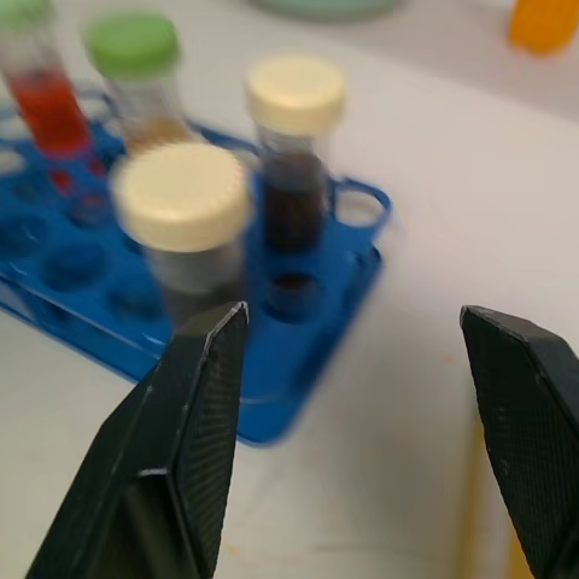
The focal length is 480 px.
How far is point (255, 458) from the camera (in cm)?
19.7
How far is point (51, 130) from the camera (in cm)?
22.8
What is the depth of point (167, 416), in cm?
6.3
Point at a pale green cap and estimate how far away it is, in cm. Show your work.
Position in the image: (129, 45)
Edge pixels: (89, 51), (177, 39)
Span in pixels = √((177 - 89)² + (51 - 39)²) = 89 px
Real span ≈ 3.3 cm
Distance = focal length · real span / span in pixels = 480 · 3.3 / 89 = 17.8 cm
